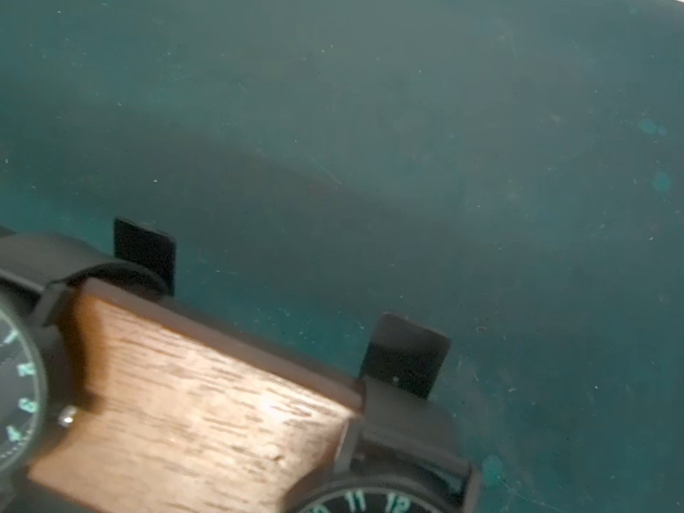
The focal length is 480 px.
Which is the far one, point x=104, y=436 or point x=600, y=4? Point x=600, y=4.
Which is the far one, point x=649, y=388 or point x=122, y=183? Point x=122, y=183.
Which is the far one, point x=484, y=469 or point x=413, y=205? Point x=413, y=205.
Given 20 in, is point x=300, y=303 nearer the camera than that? Yes.
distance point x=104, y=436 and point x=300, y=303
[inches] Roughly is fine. 7 in.
